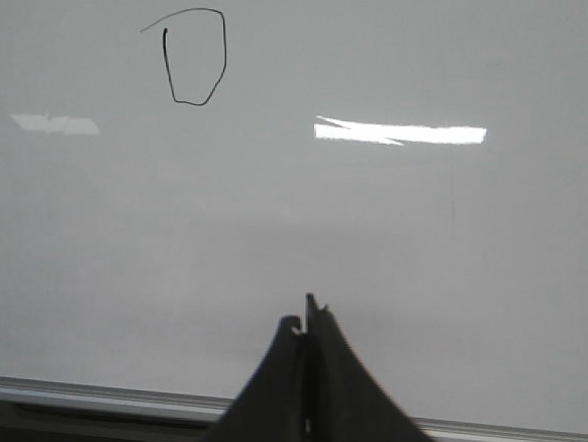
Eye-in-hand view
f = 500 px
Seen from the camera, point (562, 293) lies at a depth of 13 inches.
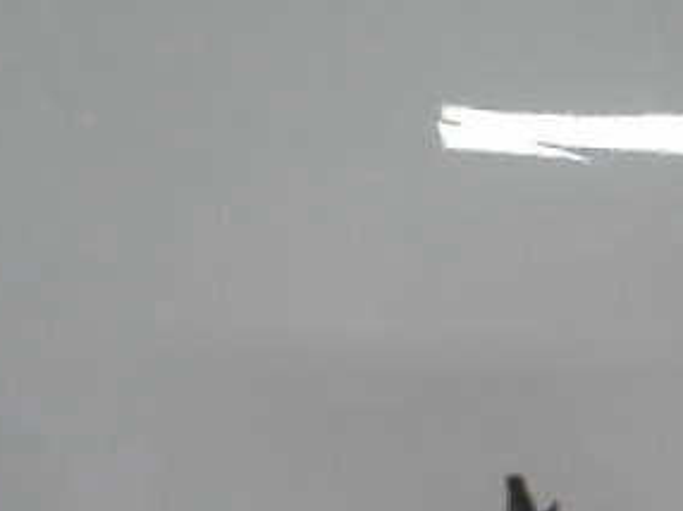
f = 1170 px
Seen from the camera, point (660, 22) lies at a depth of 13 inches.
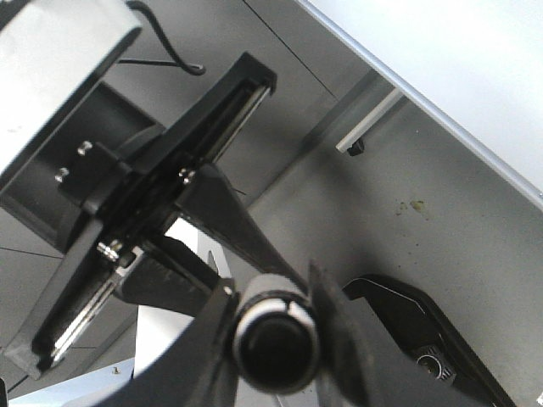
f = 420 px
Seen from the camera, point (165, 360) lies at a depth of 3 inches.
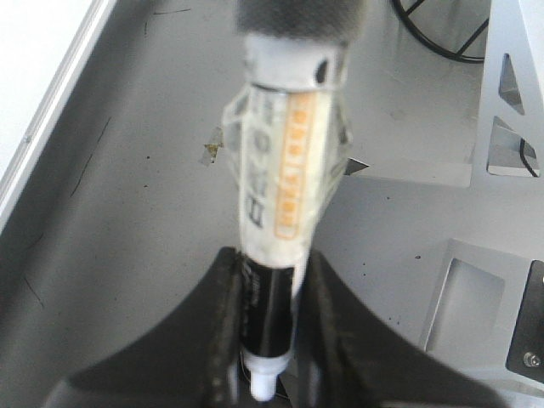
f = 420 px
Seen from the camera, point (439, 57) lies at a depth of 43 inches.
